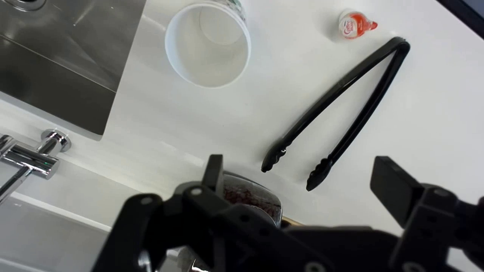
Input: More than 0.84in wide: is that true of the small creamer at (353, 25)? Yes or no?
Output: yes
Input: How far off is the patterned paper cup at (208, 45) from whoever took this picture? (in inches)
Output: Close to 14.6in.
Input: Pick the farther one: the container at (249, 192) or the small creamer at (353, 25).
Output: The container is the farther one.
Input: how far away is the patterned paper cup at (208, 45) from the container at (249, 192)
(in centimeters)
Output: Straight line: 26.6cm.
